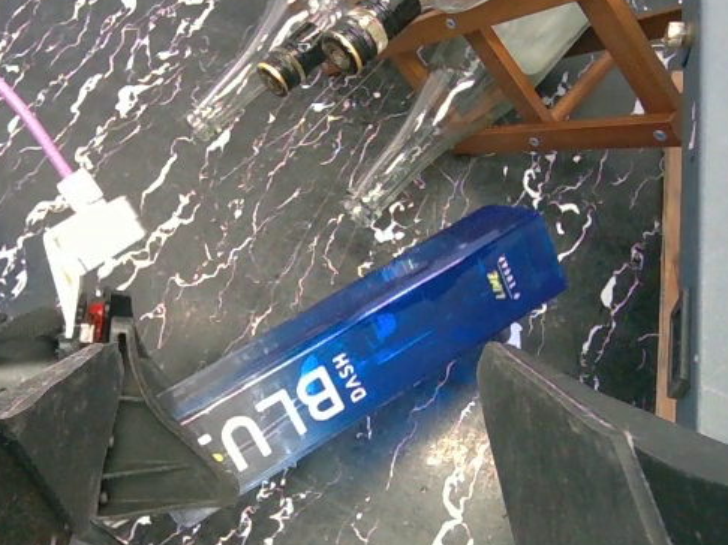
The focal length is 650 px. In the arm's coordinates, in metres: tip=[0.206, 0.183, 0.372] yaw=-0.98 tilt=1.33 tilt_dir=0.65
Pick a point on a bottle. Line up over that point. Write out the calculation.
Bottle: at (280, 396)
Going straight down, the gripper lands at: (409, 509)
Error right in the image ~ -0.056 m
Error up in the image ~ 0.047 m
Image right, in the arm's axes = (cos(yaw), sin(yaw)) = (cos(-0.98), sin(-0.98)) = (0.557, -0.830)
Image up, in the arm's axes = (-sin(yaw), cos(yaw)) = (0.830, 0.557)
Move = error right * image right + error up * image up = -0.056 * (0.557, -0.830) + 0.047 * (0.830, 0.557) = (0.008, 0.073) m
New position = tip + move = (0.206, 0.183) + (0.008, 0.073) = (0.214, 0.256) m
Length of the move = sqrt(0.008**2 + 0.073**2) = 0.073 m
Lined up already (within 0.02 m)? 0.073 >= 0.02, so no
